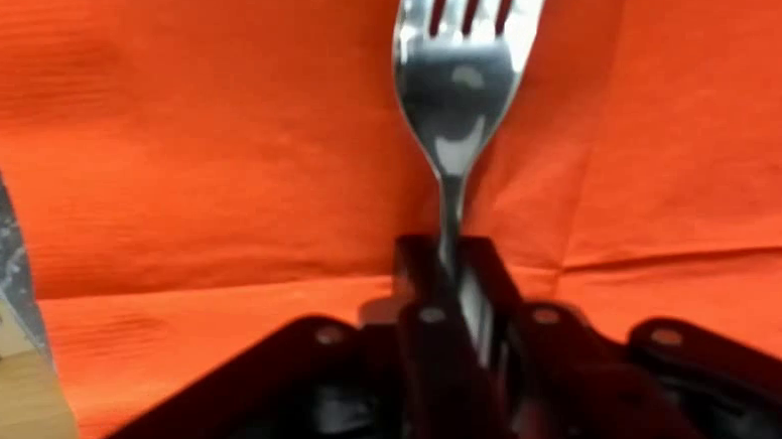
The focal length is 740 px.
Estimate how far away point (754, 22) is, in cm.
14.6
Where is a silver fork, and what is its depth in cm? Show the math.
Position in the image: (460, 67)
Endpoints: (395, 25), (524, 65)
Apparent size = sqrt((524 - 395)^2 + (65 - 25)^2) = 135 px
True size: about 2.7 cm
Depth = focal length * true size / apparent size = 740 * 2.7 / 135 = 14.8 cm
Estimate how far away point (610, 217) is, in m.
0.170
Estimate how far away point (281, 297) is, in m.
0.181
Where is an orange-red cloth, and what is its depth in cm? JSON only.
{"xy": [715, 191], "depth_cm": 16.8}
